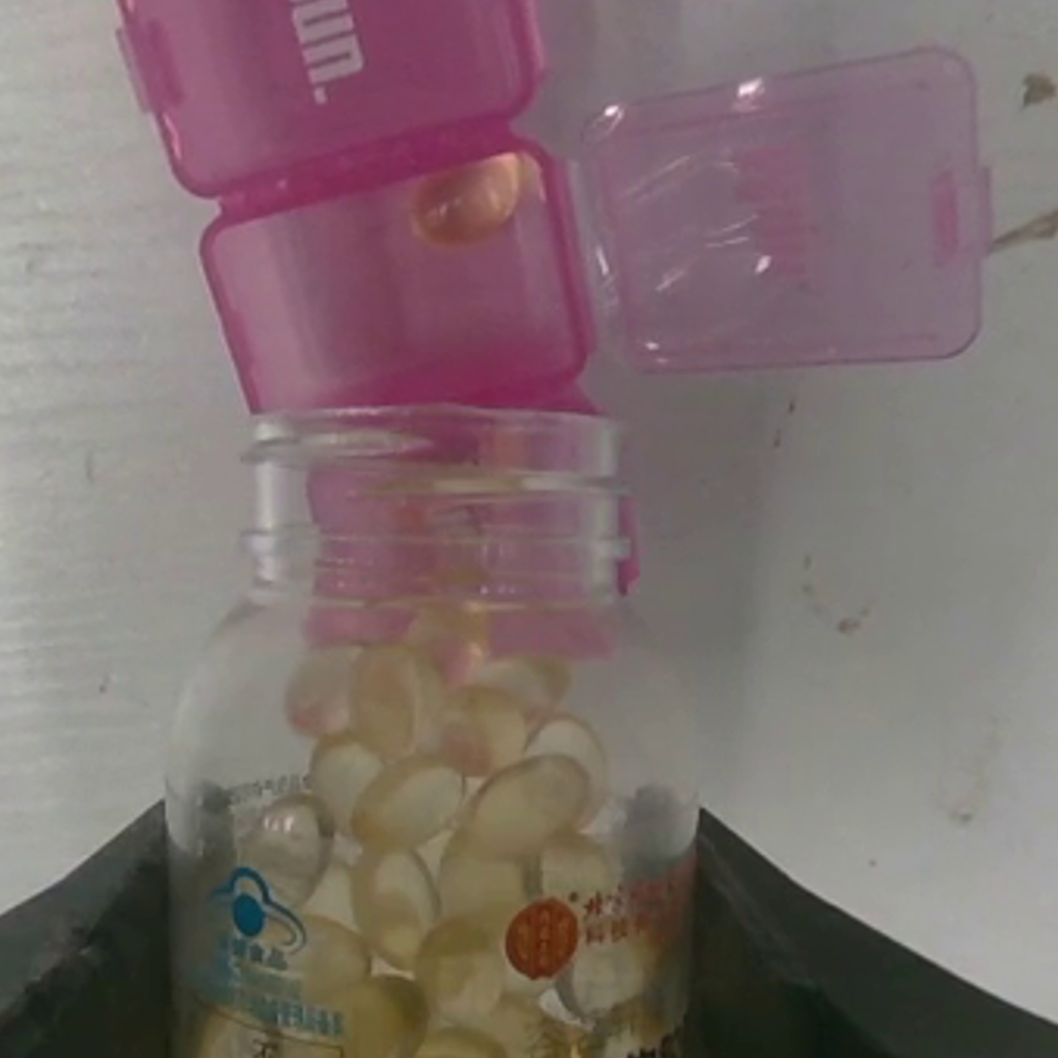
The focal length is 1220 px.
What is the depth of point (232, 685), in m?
0.104
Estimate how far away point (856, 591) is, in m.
0.174
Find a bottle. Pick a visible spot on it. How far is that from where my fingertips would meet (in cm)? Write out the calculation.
Where the fingertips would meet: at (433, 808), depth: about 14.9 cm
Bottle: at (435, 794), depth: about 9.5 cm
Forward = object depth - fingertip depth = 9.5 - 14.9 = -5.4 cm
Right of the fingertips: about 0.1 cm
Down from the fingertips: about -0.7 cm
Distance = sqrt(forward^2 + right^2 + down^2) = sqrt((-5.4)^2 + 0.1^2 + (-0.7)^2) = 5.4 cm
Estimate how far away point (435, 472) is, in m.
0.102
